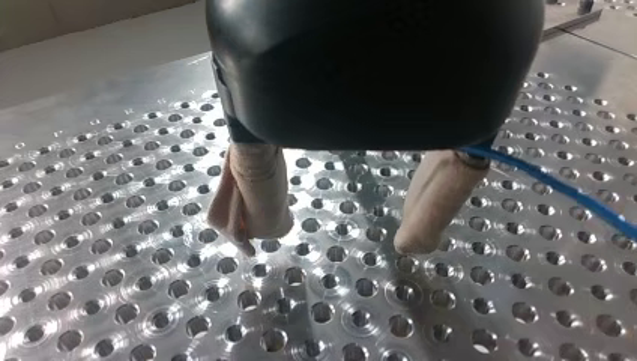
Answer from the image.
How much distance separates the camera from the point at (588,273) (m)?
Approximately 0.175 metres.
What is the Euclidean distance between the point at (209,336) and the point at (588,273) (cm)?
Approximately 14.3 centimetres.
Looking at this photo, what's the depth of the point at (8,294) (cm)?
Approximately 17.7 centimetres.
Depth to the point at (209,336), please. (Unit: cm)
Approximately 16.1 centimetres.
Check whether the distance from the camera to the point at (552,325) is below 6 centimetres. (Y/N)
N.
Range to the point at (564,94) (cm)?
Approximately 27.3 centimetres.
